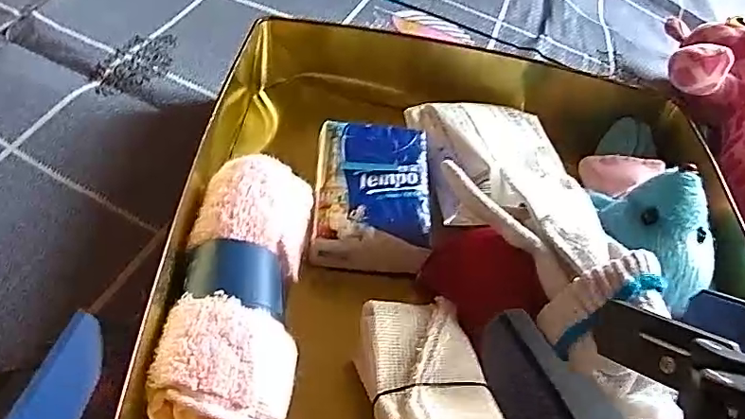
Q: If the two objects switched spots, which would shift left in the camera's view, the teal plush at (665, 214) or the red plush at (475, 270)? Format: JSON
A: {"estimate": "the teal plush"}
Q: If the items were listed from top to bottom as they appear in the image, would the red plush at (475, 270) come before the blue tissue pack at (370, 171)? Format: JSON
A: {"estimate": "no"}
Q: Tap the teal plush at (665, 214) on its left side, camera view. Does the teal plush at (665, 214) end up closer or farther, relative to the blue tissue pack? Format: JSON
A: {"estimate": "farther"}
